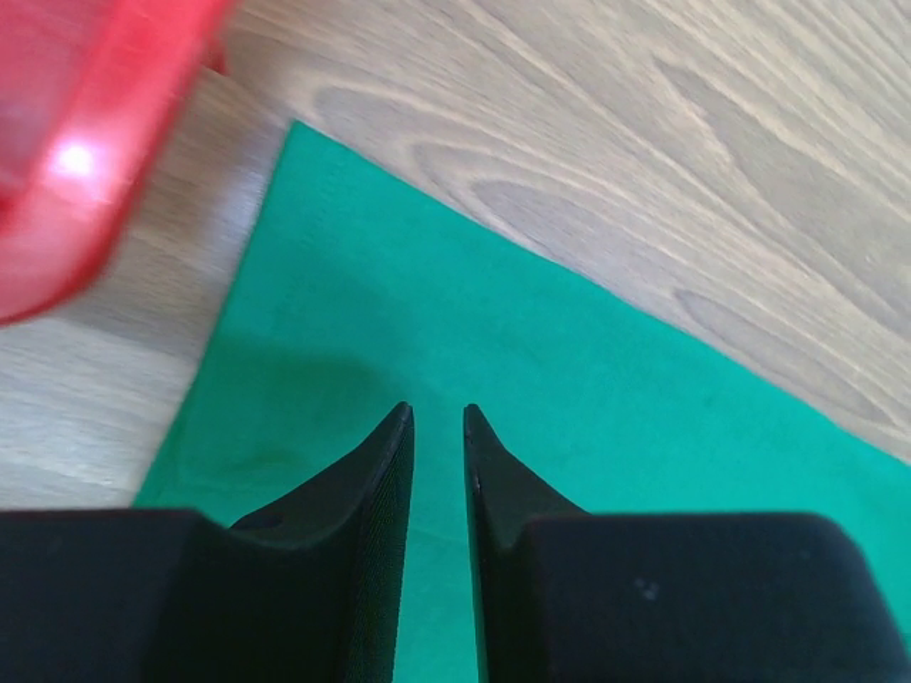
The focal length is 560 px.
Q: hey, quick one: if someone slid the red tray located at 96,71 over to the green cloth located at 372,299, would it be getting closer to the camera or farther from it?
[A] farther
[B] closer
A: [A]
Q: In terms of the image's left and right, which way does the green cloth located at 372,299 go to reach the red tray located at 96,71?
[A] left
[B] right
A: [A]
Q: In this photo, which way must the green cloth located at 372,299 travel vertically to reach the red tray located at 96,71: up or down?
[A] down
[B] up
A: [B]
